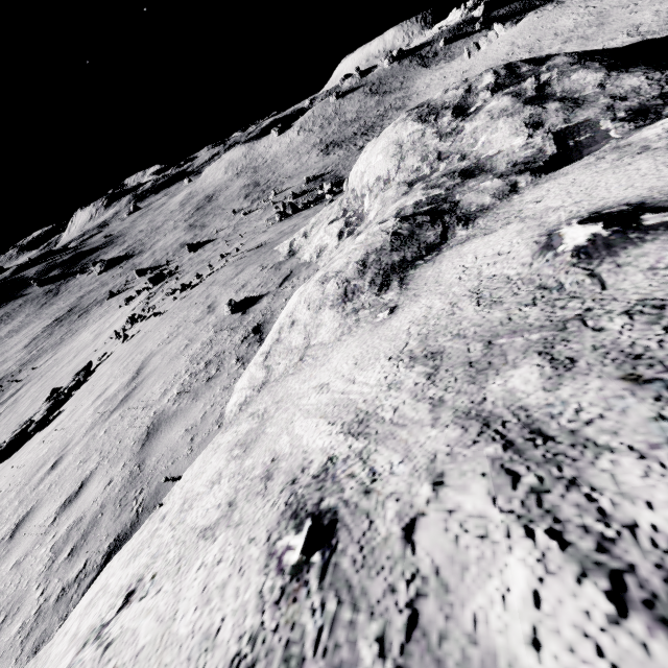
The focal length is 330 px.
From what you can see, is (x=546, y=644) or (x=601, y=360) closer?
(x=546, y=644)

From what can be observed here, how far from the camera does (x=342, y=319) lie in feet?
11.4

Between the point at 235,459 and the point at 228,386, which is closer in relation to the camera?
the point at 235,459

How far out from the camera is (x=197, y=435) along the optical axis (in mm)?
3762

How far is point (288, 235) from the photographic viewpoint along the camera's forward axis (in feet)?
48.8

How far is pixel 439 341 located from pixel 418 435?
774mm

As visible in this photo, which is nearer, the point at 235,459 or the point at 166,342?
the point at 235,459

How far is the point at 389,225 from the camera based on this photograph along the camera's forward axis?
4.25 metres

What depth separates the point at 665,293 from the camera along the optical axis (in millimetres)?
1533

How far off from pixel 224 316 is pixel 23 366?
1842 inches

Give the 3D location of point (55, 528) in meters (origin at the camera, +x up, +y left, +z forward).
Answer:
(-2.23, 3.18, 3.82)

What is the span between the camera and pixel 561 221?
2.49 m

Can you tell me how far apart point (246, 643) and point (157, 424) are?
13.3 feet

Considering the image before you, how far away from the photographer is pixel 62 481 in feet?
15.9

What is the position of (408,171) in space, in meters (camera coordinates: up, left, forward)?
(2.93, -1.35, 6.04)

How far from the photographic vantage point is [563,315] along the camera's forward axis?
1.75 meters

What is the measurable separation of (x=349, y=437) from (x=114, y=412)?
5.98 meters

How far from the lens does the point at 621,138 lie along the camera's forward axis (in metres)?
3.44

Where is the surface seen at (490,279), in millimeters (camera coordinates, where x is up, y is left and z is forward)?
(397, -1131, 2422)

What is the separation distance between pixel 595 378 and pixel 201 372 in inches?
199

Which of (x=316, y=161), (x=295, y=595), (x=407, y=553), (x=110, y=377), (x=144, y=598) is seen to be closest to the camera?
(x=407, y=553)

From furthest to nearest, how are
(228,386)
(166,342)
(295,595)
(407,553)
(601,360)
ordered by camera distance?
1. (166,342)
2. (228,386)
3. (601,360)
4. (295,595)
5. (407,553)

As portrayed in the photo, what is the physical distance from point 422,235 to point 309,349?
1895 mm
